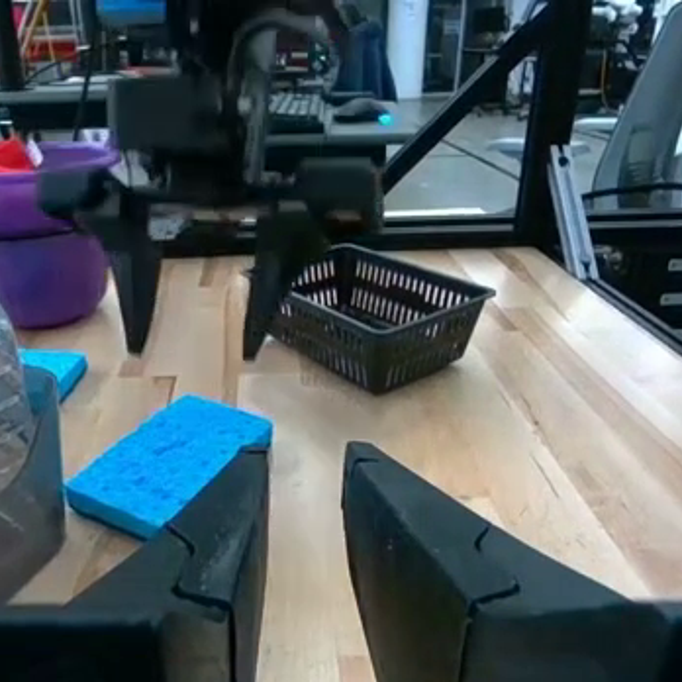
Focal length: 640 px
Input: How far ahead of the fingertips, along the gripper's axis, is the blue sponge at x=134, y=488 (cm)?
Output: 17.4
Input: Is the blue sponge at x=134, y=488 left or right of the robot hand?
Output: left
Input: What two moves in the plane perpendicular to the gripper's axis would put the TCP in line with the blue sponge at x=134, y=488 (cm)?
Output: 6.8 left, then 11.1 down
